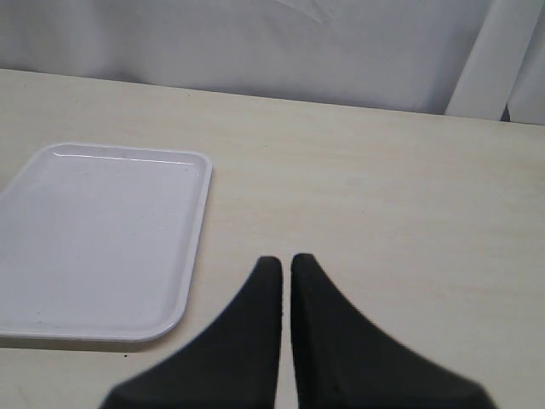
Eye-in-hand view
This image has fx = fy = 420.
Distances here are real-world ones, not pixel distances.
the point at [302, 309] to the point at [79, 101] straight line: 0.626 meters
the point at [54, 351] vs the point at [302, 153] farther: the point at [302, 153]
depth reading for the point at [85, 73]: 0.697 meters
